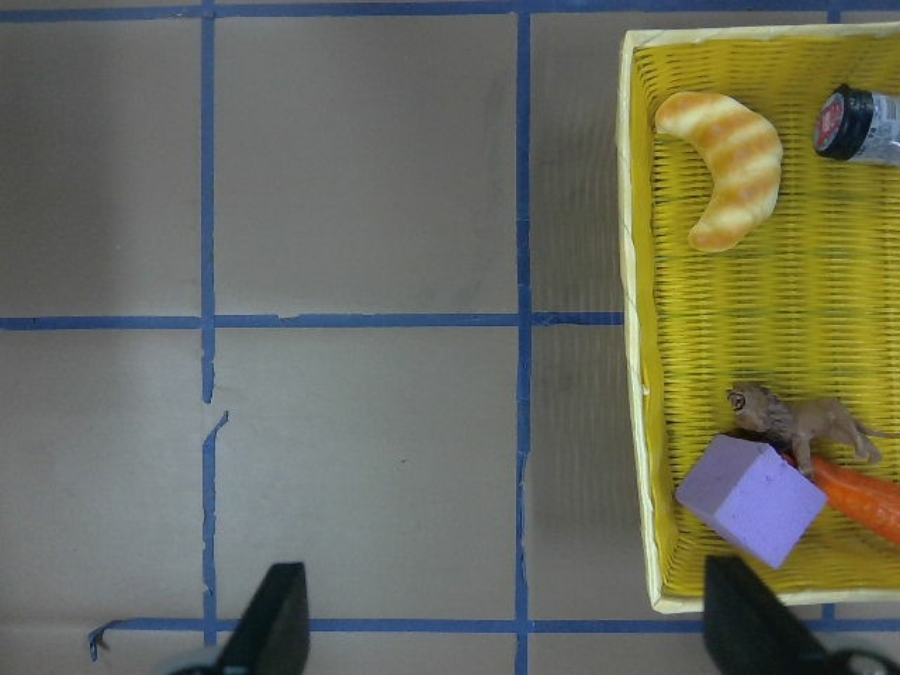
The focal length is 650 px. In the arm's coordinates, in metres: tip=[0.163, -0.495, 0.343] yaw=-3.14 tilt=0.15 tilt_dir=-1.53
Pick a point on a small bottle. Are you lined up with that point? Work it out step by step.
Small bottle: pixel (858, 125)
Going straight down, the gripper lands at: (476, 433)
Gap right in the picture ≈ 0.260 m
Gap up in the picture ≈ 0.208 m
Picture right, in the arm's axes = (cos(yaw), sin(yaw)) = (cos(-3.14), sin(-3.14)) = (-1.000, -0.002)
Picture up, in the arm's axes = (-sin(yaw), cos(yaw)) = (0.002, -1.000)
Move = gap right × picture right + gap up × picture up = 0.260 × (-1.000, -0.002) + 0.208 × (0.002, -1.000) = (-0.260, -0.209) m
Target = tip + move = (0.163, -0.495) + (-0.260, -0.209) = (-0.097, -0.704) m
Length of the move = √((-0.260)² + (-0.209)²) = 0.334 m
Lined up (within 0.02 m)? 0.334 ≥ 0.02, so no
